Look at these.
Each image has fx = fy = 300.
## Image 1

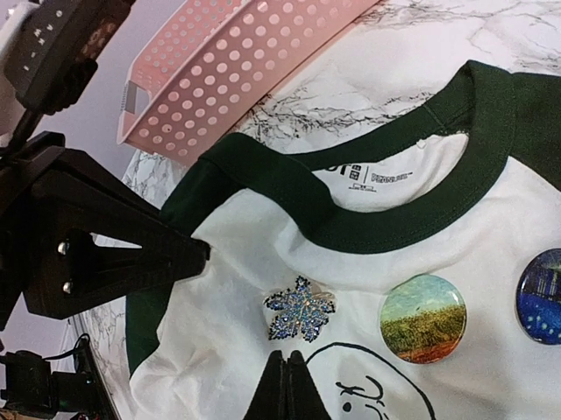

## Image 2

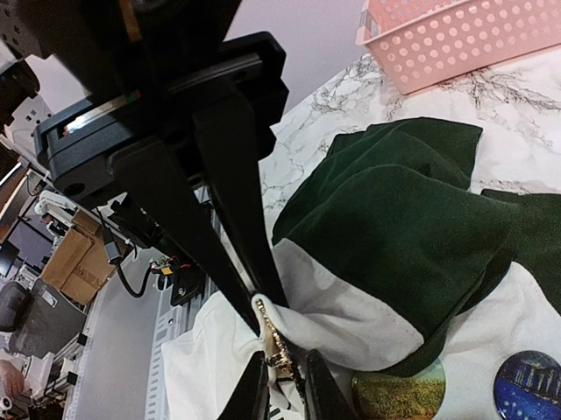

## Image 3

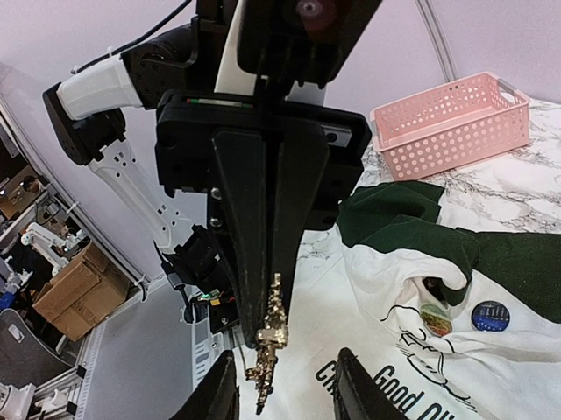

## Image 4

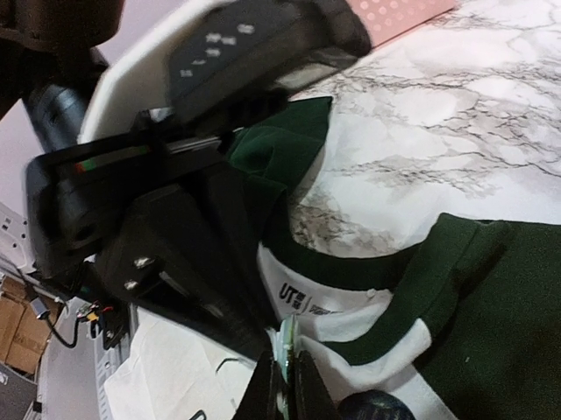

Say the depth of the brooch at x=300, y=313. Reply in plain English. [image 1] The camera is 16.6 centimeters from the brooch at x=300, y=313.
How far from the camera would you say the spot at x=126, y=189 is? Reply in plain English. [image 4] Roughly 8.4 centimeters.
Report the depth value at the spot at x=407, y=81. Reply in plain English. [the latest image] Approximately 24.2 centimeters.
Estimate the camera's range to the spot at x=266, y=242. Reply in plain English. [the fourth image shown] It's 23.0 centimeters away.
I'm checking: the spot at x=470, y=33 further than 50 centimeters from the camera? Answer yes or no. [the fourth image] no
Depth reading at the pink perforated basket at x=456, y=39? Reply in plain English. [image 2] About 23.4 centimeters from the camera.
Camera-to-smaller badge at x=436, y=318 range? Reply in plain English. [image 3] Looks like 26.3 centimeters.
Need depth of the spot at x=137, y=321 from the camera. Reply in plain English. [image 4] Approximately 33.9 centimeters.
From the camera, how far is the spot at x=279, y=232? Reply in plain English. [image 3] 10.1 centimeters.
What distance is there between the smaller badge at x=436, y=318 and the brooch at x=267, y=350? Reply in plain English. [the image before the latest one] My estimate is 25.6 centimeters.
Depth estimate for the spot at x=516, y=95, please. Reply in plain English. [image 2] That's 20.1 centimeters.
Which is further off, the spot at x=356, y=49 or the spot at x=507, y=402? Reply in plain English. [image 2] The spot at x=356, y=49, by depth.
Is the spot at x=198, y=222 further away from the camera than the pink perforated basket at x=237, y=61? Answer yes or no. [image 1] no
